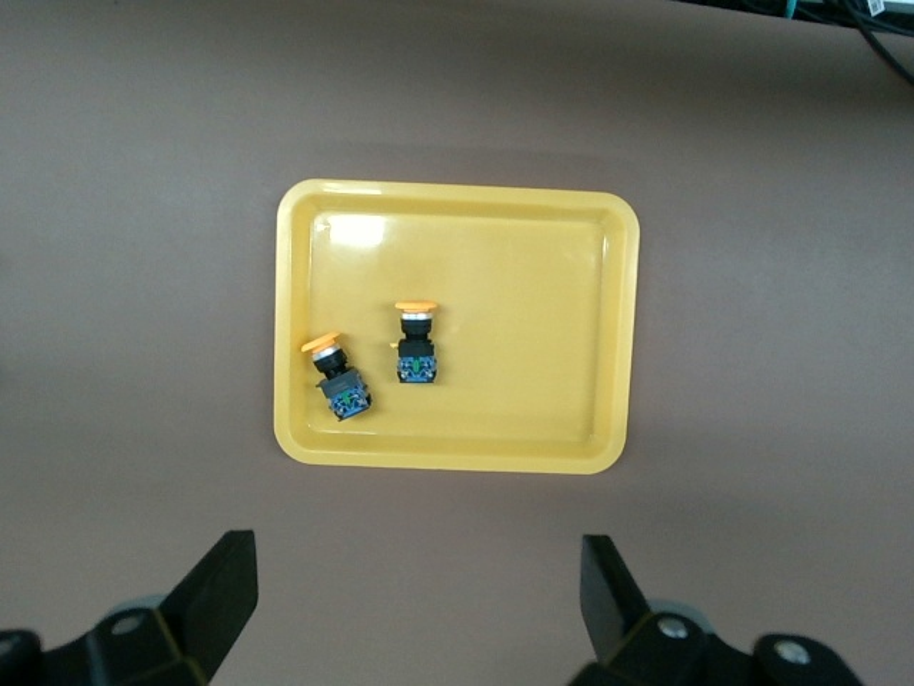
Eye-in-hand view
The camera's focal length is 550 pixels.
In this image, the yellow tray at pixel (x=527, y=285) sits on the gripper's right.
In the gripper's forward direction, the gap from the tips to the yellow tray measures 39 cm.
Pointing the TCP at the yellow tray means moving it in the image up.
